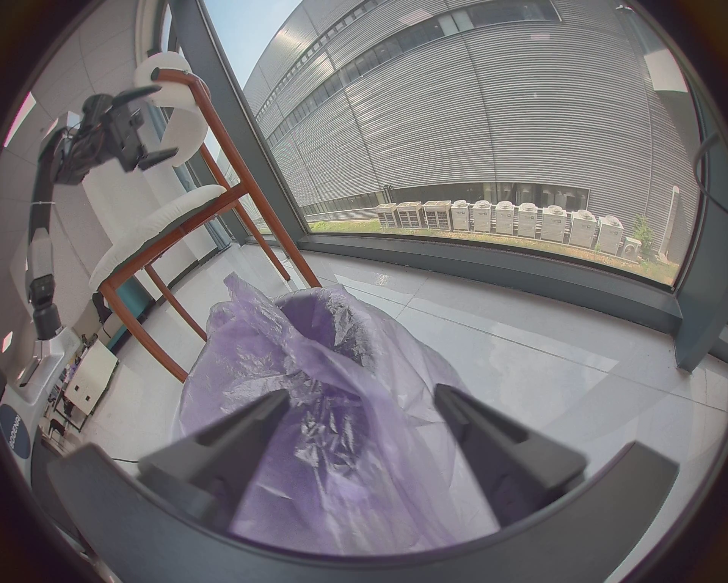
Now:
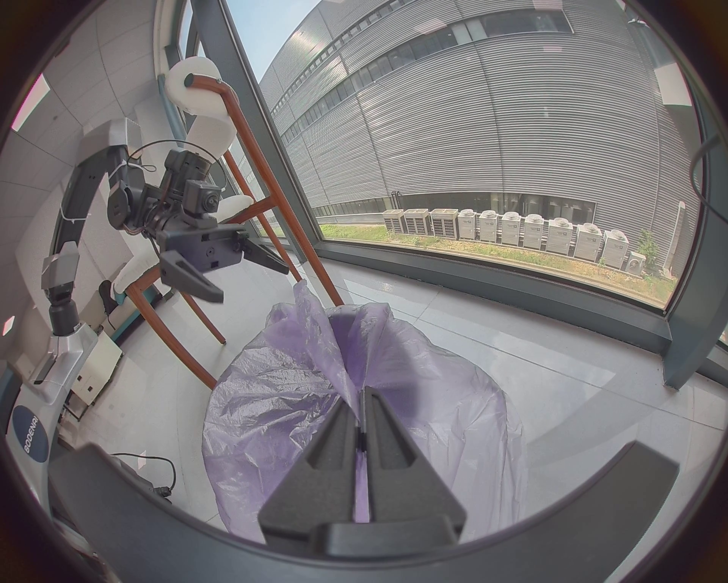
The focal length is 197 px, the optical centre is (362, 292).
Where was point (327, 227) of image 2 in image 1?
[320, 225]
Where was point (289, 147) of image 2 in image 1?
[279, 145]
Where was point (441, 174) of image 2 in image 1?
[431, 164]
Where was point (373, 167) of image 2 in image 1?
[363, 162]
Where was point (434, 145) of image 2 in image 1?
[423, 135]
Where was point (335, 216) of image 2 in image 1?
[328, 213]
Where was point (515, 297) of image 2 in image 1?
[512, 289]
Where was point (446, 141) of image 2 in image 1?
[435, 130]
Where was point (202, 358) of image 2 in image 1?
[192, 359]
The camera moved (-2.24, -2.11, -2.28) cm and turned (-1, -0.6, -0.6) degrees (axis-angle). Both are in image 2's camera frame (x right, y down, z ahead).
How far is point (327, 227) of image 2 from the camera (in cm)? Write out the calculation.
In image 1: (320, 225)
Lens distortion: small
Without the rotation = (320, 225) rotated by (1, 0.6, 0.6) degrees = (323, 221)
Parallax in y = 221 - 227 = -6 px, too small to triangulate
Depth by eye ≈ 102.4 cm
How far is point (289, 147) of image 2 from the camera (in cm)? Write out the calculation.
In image 1: (279, 145)
Lens distortion: too large to triangulate
Depth by eye ≈ 79.2 cm
